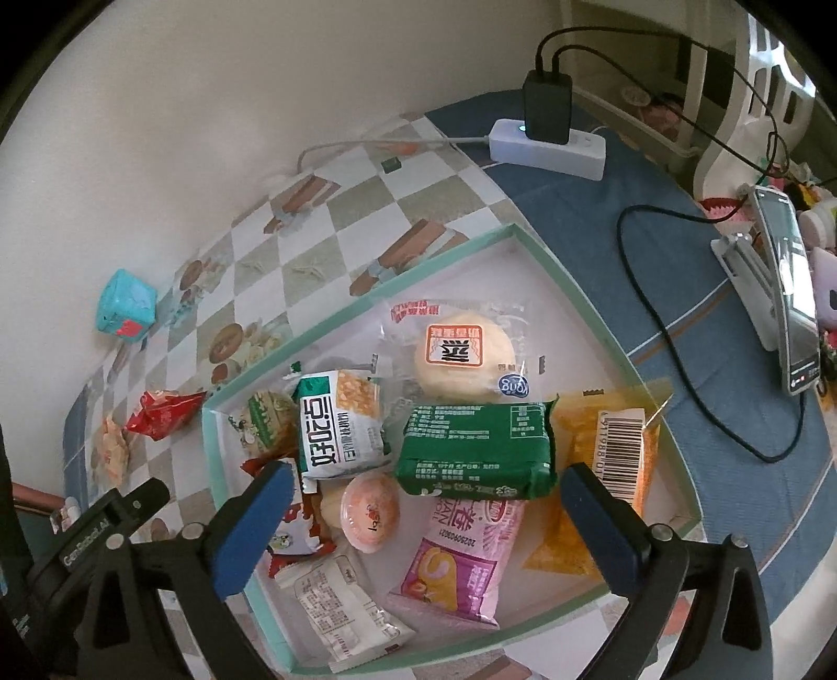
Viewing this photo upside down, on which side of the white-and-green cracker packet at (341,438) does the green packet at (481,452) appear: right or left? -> left
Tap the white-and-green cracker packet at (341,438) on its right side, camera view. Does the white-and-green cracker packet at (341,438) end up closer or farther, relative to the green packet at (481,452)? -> farther
